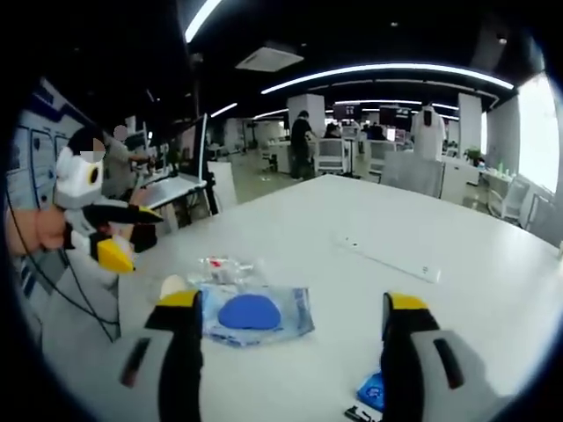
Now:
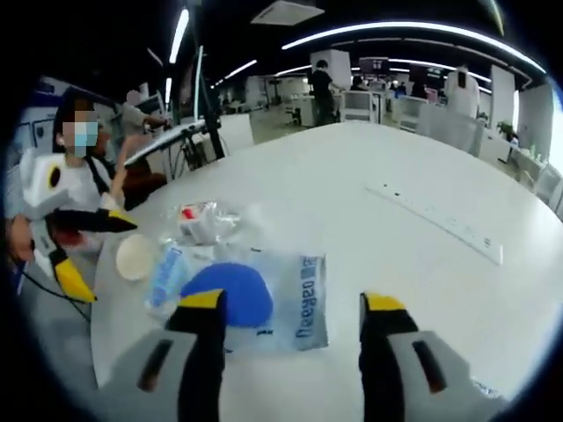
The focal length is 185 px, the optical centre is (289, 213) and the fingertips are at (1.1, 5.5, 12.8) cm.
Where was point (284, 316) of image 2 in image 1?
[288, 321]
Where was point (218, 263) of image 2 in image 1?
[240, 294]
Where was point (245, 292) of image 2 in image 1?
[262, 310]
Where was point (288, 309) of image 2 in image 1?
[291, 317]
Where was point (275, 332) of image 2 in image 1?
[284, 329]
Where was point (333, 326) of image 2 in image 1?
[317, 323]
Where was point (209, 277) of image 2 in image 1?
[235, 303]
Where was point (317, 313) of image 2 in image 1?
[307, 316]
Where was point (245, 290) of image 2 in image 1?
[262, 309]
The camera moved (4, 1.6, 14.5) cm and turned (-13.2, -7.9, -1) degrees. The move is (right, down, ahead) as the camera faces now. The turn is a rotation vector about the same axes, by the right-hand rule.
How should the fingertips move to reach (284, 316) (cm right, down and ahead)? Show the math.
Match in image 1: (288, 321)
Lens distortion: too large to triangulate
Estimated depth ≈ 14.9 cm
Right of the camera ≈ -0.4 cm
Down from the camera ≈ 9.4 cm
Offset = (right, down, depth) - fingertips = (-0.4, 9.4, 14.9) - (1.1, 5.5, 12.8) = (-1.5, 3.9, 2.1) cm
Between the fingers? no
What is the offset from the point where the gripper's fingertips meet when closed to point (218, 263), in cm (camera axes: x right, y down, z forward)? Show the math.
Match in image 1: (240, 294)
Lens distortion: small
Corrected for the turn = (240, 294) rotated by (13.2, 7.9, 1) degrees = (268, 245)
Shift in x = 268 - 218 = 50 px
Pixels from centre = 268 - 289 = -21 px
Depth = (focal length · move right - pixels from centre · move ahead) / shift = (185 · 4 - (-21) · 14.5) / 50 = (740 - (-304.5)) / 50 = 1044.5 / 50 = 20.9 cm
Right of the camera ≈ -8.6 cm
Down from the camera ≈ 6.1 cm
Offset = (right, down, depth) - fingertips = (-8.6, 6.1, 20.9) - (1.1, 5.5, 12.8) = (-9.7, 0.6, 8.1) cm
Between the fingers? no
